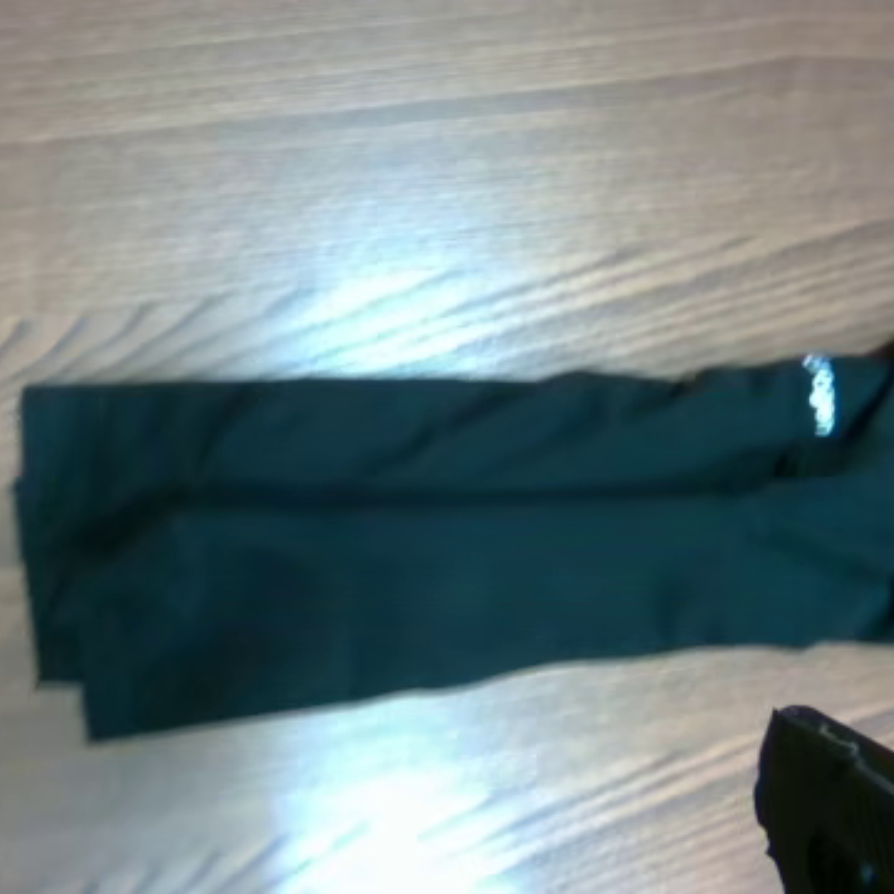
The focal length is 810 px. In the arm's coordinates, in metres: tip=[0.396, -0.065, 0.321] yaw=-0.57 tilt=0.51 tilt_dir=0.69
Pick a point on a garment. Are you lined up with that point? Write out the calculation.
Garment: at (309, 542)
Where the gripper would land: (272, 535)
Offset right in the image ≈ 0.018 m
Offset up in the image ≈ -0.003 m
Image right, in the arm's axes = (cos(yaw), sin(yaw)) = (cos(-0.57), sin(-0.57)) = (0.842, -0.540)
Image up, in the arm's axes = (-sin(yaw), cos(yaw)) = (0.540, 0.842)
Move = offset right × image right + offset up × image up = 0.018 × (0.842, -0.540) + (-0.003) × (0.540, 0.842) = (0.014, -0.012) m
New position = tip + move = (0.396, -0.065) + (0.014, -0.012) = (0.410, -0.077) m
Length of the move = √(0.014² + (-0.012)²) = 0.018 m
Lined up (within 0.02 m)? 0.018 < 0.02, so yes
